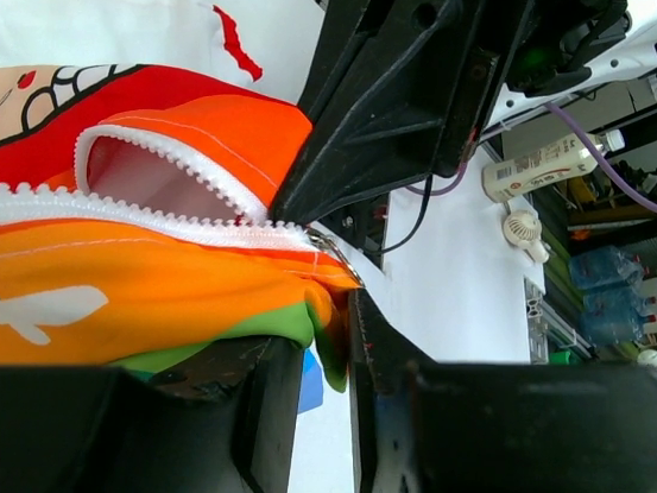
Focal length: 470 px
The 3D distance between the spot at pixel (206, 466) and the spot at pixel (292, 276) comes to 7.0 cm.
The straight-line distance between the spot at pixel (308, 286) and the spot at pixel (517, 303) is 74.6 cm.
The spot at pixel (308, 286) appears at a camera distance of 12.4 cm.
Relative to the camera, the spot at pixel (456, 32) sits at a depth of 15.9 cm.
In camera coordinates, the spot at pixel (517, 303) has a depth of 78.8 cm.
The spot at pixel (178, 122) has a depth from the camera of 14.4 cm.
